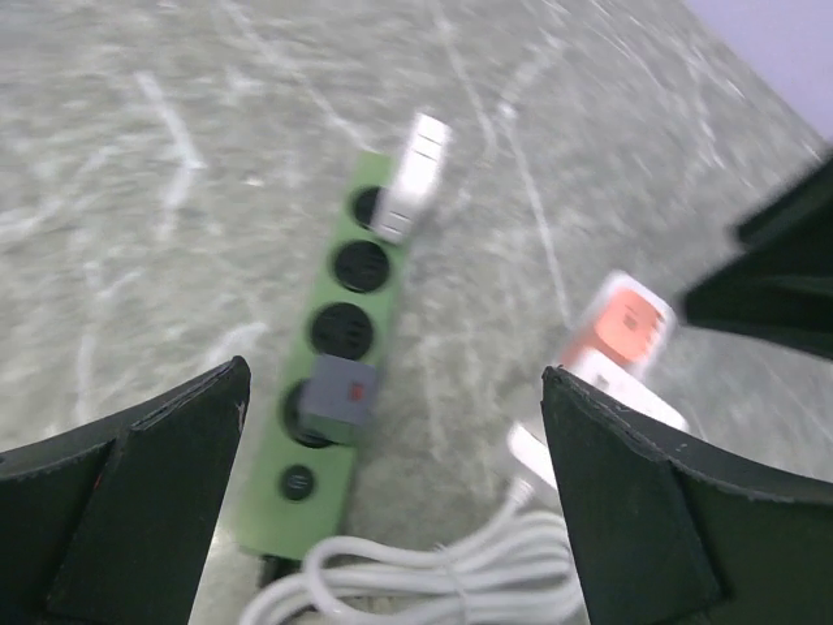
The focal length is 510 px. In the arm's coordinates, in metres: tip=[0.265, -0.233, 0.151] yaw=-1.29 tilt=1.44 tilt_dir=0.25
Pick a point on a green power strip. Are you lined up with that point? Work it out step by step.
Green power strip: at (293, 500)
Where the gripper would land, going straight down: (344, 471)
Error right in the image ≈ -0.022 m
Error up in the image ≈ -0.014 m
Image right, in the arm's axes = (cos(yaw), sin(yaw)) = (cos(-1.29), sin(-1.29)) = (0.277, -0.961)
Image up, in the arm's axes = (-sin(yaw), cos(yaw)) = (0.961, 0.277)
Move = error right × image right + error up × image up = -0.022 × (0.277, -0.961) + (-0.014) × (0.961, 0.277) = (-0.020, 0.017) m
Goal = tip + move = (0.265, -0.233) + (-0.020, 0.017) = (0.245, -0.216) m
Distance to move = √((-0.020)² + 0.017²) = 0.026 m
Lined up (within 0.02 m)? 0.026 ≥ 0.02, so no
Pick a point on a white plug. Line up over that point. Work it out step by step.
White plug: at (409, 194)
Where the gripper would land, going straight down: (344, 471)
Error right in the image ≈ 0.015 m
Error up in the image ≈ 0.127 m
Image right, in the arm's axes = (cos(yaw), sin(yaw)) = (cos(-1.29), sin(-1.29)) = (0.277, -0.961)
Image up, in the arm's axes = (-sin(yaw), cos(yaw)) = (0.961, 0.277)
Move = error right × image right + error up × image up = 0.015 × (0.277, -0.961) + 0.127 × (0.961, 0.277) = (0.126, 0.021) m
Goal = tip + move = (0.265, -0.233) + (0.126, 0.021) = (0.391, -0.212) m
Distance to move = √(0.126² + 0.021²) = 0.128 m
Already lined up (within 0.02 m)? 0.128 ≥ 0.02, so no
